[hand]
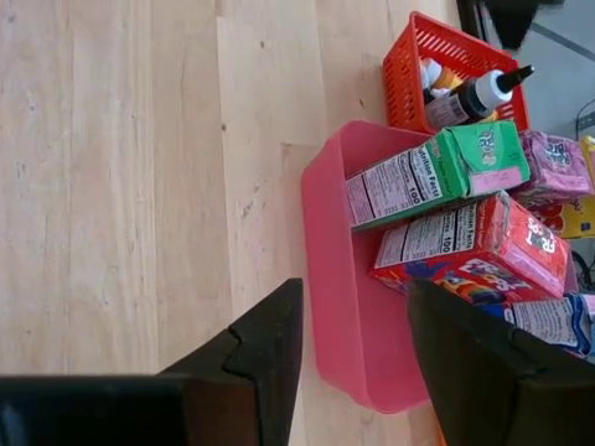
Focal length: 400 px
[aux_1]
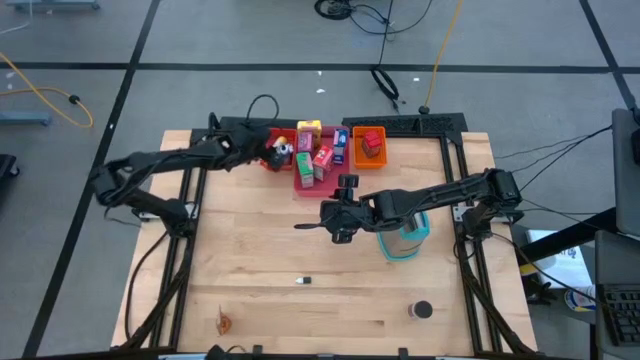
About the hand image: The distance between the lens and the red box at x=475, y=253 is 23 centimeters.
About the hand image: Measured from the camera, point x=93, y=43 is 26 centimeters away.
